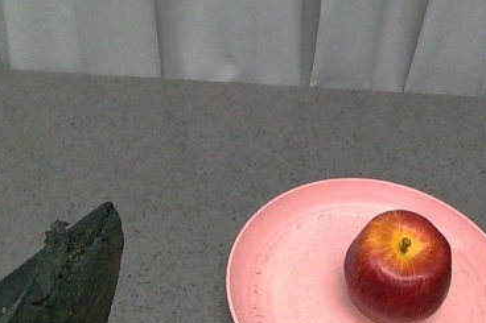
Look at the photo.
If you pull the apple toward the centre of the photo, on which side of it are you, right or left?
1: right
2: left
2
Which sideways error, left or right from the camera's view, does the gripper have when the apple is the reference?
1: left
2: right
1
